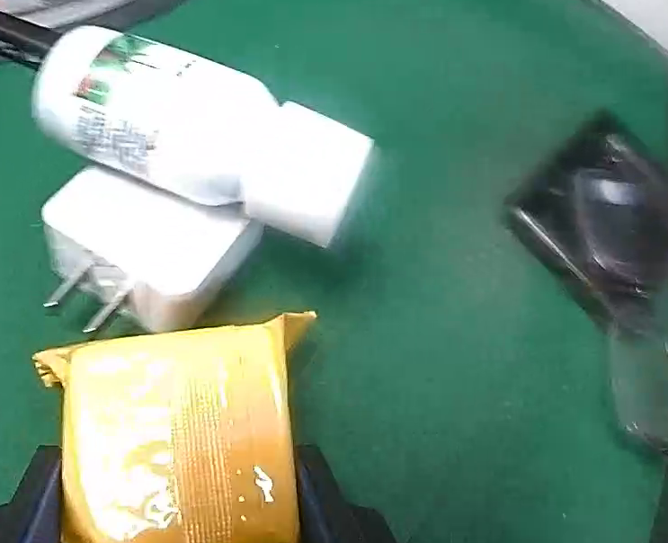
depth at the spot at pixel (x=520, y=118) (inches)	11
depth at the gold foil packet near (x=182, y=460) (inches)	4
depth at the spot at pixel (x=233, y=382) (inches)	4
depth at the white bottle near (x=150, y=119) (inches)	5
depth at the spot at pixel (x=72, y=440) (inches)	4
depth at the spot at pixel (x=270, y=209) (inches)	5
